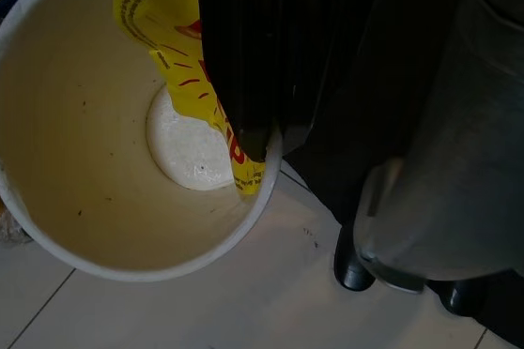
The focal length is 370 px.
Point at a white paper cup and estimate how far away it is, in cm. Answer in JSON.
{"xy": [65, 195], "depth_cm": 12.8}
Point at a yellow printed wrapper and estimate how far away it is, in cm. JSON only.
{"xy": [155, 3], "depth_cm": 8.7}
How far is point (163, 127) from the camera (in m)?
0.173
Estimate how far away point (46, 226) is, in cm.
11.1
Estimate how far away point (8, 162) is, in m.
0.108
